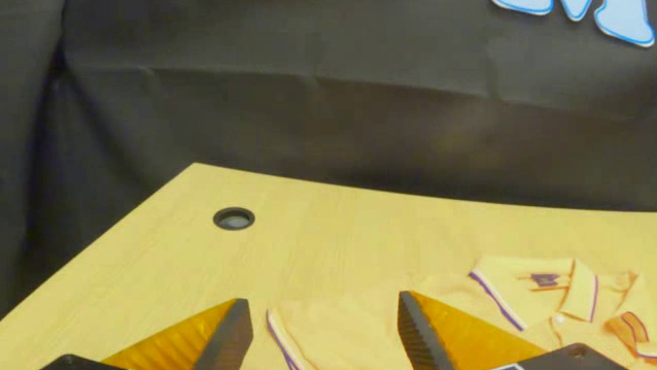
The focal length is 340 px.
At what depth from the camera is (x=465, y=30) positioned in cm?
48.1

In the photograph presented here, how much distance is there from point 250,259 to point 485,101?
18.97 inches

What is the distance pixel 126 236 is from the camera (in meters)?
0.351

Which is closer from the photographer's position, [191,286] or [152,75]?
[191,286]

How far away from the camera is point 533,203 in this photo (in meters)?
0.583

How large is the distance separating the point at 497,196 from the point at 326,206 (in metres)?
0.350

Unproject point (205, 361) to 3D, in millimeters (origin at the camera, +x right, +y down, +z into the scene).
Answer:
(-42, 71, 94)

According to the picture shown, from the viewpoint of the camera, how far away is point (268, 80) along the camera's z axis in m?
0.559

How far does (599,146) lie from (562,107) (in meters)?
0.139

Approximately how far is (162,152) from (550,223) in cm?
76.6

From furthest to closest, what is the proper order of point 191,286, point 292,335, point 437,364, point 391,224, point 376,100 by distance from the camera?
point 376,100 → point 391,224 → point 191,286 → point 292,335 → point 437,364

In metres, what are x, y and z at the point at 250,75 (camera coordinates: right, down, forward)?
(-0.143, -0.224, 0.558)

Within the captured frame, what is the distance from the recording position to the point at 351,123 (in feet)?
1.886

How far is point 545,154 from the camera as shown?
53.9cm

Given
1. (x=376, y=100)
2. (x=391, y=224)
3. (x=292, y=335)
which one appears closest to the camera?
(x=292, y=335)

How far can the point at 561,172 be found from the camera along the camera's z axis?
0.545 m

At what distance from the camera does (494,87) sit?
51.2 centimetres

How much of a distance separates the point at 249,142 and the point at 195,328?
530 mm

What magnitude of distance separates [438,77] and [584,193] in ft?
1.427

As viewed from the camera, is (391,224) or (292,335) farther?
(391,224)

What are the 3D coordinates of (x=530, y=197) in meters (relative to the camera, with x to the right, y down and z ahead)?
(0.409, 0.039, 0.579)

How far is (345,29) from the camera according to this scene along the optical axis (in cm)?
50.8

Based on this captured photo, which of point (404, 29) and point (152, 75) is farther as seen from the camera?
point (152, 75)
